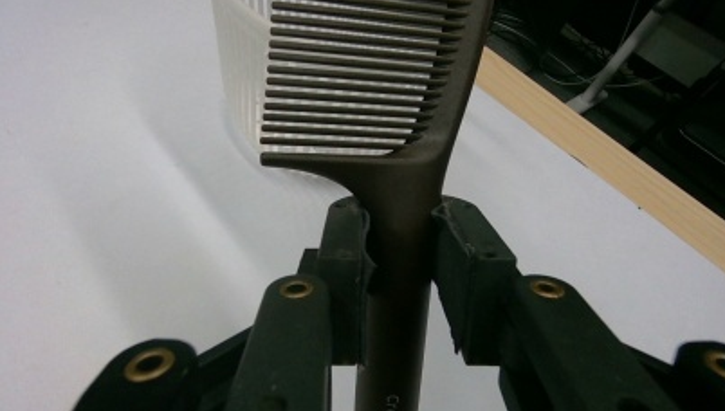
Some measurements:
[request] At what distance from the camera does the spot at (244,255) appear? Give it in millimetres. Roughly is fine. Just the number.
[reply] 204
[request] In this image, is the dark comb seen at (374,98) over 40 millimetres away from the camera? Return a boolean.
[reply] true
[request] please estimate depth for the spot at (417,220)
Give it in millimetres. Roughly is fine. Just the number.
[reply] 88
